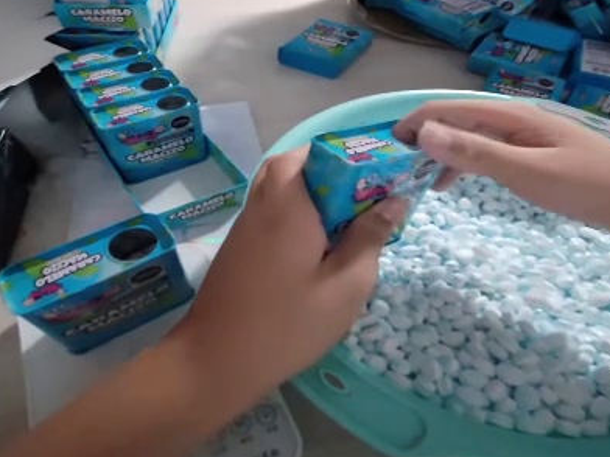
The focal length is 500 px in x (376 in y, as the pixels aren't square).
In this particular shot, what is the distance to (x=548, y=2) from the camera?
0.589 m

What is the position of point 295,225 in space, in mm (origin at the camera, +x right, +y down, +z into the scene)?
(-4, -3, 219)

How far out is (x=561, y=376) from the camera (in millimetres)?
281

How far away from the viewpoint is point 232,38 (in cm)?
57.0

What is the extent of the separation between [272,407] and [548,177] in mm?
230

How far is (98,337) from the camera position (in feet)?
1.055

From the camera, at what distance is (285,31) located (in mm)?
583

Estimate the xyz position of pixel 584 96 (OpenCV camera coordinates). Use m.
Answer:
(0.298, -0.184, 0.499)

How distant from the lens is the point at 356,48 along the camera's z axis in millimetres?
531

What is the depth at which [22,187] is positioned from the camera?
1.340ft

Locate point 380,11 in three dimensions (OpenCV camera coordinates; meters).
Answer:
(0.102, -0.378, 0.585)

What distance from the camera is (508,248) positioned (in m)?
0.356

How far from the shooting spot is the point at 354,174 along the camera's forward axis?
0.702 feet
